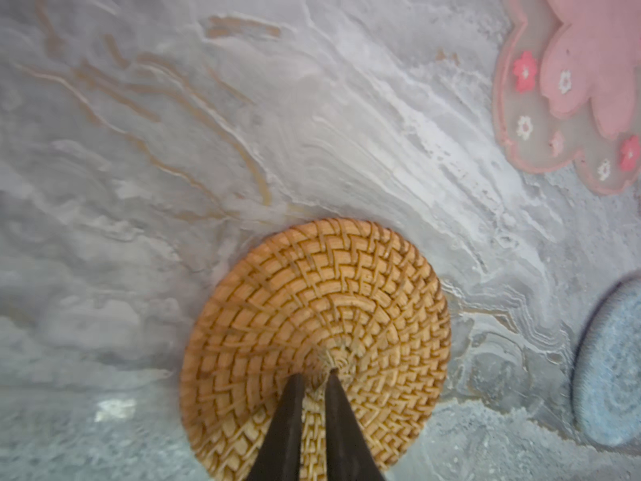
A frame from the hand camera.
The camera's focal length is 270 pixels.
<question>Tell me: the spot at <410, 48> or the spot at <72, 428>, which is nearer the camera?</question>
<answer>the spot at <72, 428></answer>
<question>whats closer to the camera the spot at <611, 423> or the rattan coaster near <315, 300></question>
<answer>the rattan coaster near <315, 300></answer>
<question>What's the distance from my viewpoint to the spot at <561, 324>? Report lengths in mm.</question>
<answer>158 mm</answer>
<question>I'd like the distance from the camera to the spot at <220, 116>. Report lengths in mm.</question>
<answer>82 mm</answer>
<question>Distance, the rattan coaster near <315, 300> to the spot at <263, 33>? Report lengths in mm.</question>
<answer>83 mm</answer>
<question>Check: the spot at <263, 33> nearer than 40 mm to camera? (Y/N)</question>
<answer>N</answer>
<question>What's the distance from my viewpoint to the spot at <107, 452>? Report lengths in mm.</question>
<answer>84 mm</answer>
